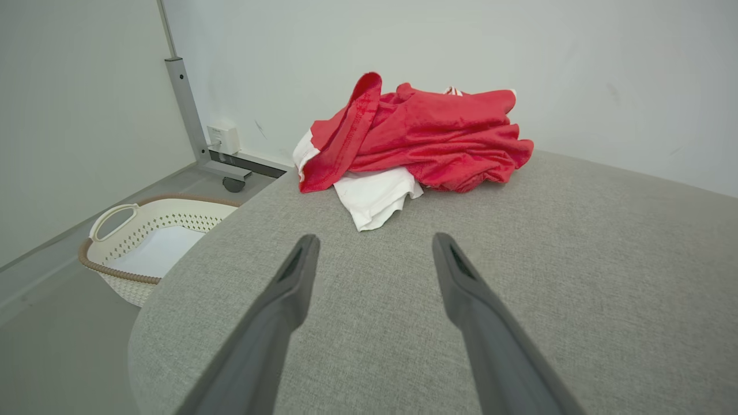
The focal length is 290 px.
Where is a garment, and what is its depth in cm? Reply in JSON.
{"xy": [444, 134], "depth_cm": 28.0}
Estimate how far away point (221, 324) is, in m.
0.178
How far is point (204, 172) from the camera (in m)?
0.985
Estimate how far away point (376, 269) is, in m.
0.214
